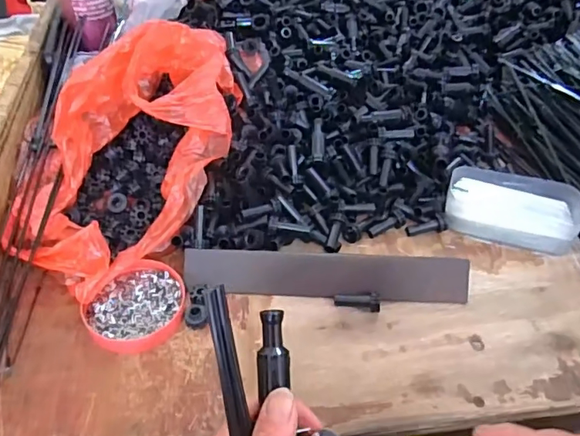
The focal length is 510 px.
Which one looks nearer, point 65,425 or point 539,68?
point 65,425

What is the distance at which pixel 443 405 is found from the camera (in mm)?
374

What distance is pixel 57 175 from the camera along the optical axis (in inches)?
18.56

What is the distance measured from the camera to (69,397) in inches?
14.43

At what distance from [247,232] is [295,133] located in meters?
0.141

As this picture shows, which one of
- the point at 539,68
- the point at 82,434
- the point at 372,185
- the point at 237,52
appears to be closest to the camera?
the point at 82,434

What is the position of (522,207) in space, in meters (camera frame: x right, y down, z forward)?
(0.225, -0.010, 0.508)

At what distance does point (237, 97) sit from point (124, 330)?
262 mm

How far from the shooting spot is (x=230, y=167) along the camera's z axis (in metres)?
0.490

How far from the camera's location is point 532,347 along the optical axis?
416 mm

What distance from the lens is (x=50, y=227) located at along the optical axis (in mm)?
437

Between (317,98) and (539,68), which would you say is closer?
(317,98)

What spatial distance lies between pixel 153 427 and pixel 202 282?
0.400ft

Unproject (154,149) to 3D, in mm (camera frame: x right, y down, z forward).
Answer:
(-141, -72, 531)

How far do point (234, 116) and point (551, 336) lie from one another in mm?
341

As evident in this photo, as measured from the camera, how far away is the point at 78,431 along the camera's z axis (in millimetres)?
348

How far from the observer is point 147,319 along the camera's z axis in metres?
0.411

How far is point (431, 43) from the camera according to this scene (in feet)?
2.369

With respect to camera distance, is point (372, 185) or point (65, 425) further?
point (372, 185)

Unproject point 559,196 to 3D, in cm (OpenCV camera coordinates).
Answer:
(26.2, -2.1, 51.2)

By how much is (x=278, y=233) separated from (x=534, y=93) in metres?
0.369

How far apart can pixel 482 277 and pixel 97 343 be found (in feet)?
1.088

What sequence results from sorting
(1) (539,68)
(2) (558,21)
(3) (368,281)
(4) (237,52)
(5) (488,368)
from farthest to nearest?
(2) (558,21) → (1) (539,68) → (4) (237,52) → (3) (368,281) → (5) (488,368)
